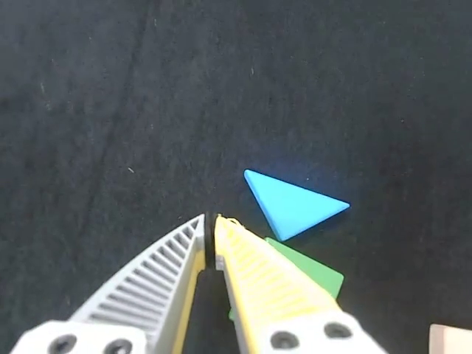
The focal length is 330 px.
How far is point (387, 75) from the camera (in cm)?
16.6
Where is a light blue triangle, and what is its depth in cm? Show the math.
Location: (292, 208)
Edge pixels: (279, 239), (297, 186)
Size in pixels = sqrt((297 - 279)^2 + (239 - 186)^2) = 56 px
True size ≈ 2.5 cm
Depth = focal length * true size / size in pixels = 330 * 2.5 / 56 = 14.7 cm
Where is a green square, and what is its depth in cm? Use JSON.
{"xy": [330, 279], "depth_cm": 13.7}
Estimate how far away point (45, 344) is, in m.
0.067
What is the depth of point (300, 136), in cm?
15.6
